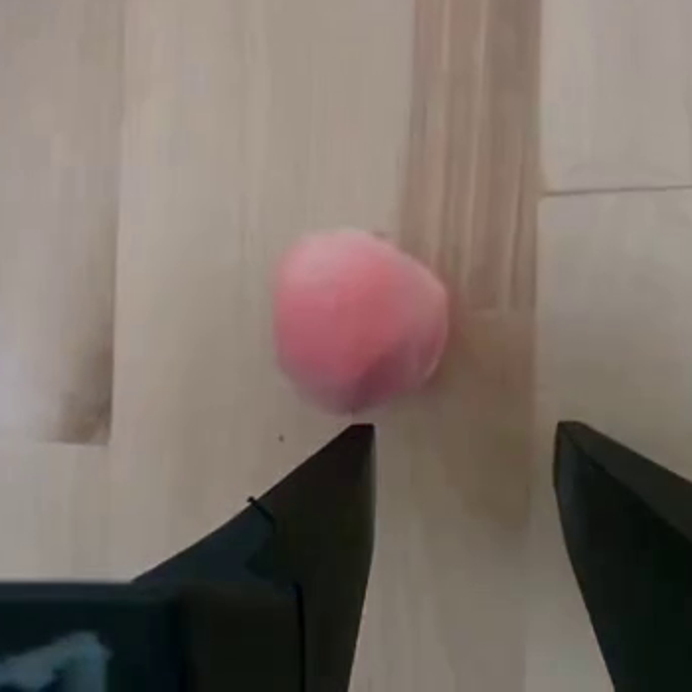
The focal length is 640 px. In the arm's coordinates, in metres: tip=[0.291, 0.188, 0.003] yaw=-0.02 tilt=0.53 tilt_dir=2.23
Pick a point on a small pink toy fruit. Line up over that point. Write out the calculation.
Small pink toy fruit: at (358, 319)
Going straight down, the gripper lands at: (479, 440)
Error right in the picture ≈ -0.017 m
Error up in the picture ≈ 0.022 m
Picture right, in the arm's axes = (cos(yaw), sin(yaw)) = (cos(-0.02), sin(-0.02)) = (1.000, -0.020)
Picture up, in the arm's axes = (-sin(yaw), cos(yaw)) = (0.020, 1.000)
Move = error right · picture right + error up · picture up = -0.017 · (1.000, -0.020) + 0.022 · (0.020, 1.000) = (-0.017, 0.022) m
Goal = tip + move = (0.291, 0.188) + (-0.017, 0.022) = (0.274, 0.210) m
Distance to move = √((-0.017)² + 0.022²) = 0.028 m
Lined up to begin with (within 0.02 m)? 0.028 ≥ 0.02, so no
